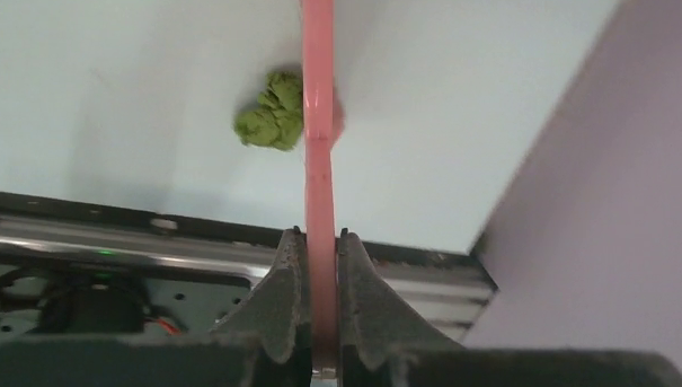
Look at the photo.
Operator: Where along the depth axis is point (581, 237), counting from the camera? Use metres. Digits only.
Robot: 0.358
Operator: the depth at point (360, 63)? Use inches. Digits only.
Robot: 11.0
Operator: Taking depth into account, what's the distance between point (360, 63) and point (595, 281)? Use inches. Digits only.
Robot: 8.9
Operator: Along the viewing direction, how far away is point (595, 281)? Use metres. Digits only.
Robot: 0.344
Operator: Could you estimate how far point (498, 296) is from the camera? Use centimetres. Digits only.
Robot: 42.7
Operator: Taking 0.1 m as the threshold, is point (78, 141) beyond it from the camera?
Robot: yes
